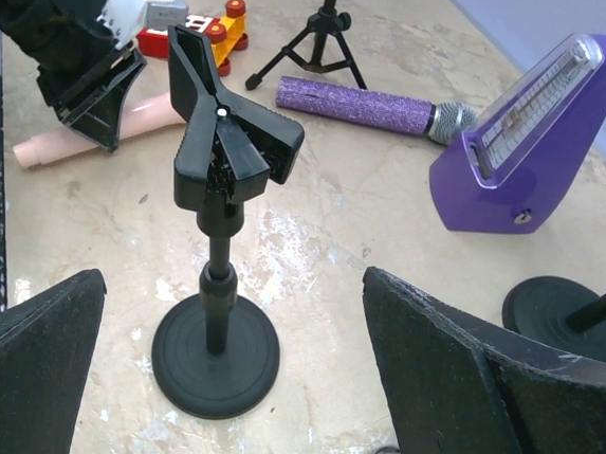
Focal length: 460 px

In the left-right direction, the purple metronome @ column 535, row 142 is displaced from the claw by 26.6 cm right.
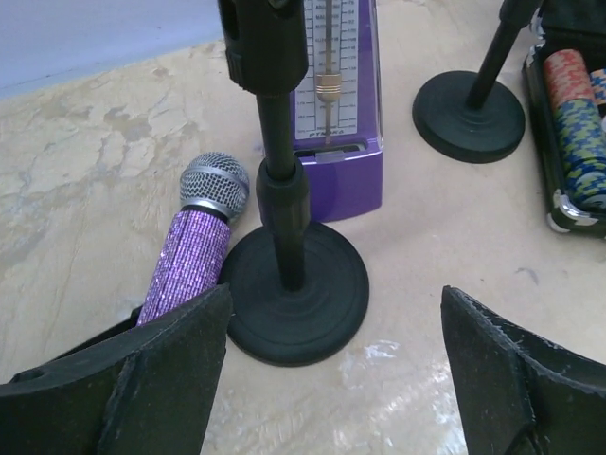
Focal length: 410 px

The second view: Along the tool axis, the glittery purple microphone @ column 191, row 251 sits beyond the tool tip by 8.5 cm.
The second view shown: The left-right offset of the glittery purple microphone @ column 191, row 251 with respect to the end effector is 10.0 cm left.
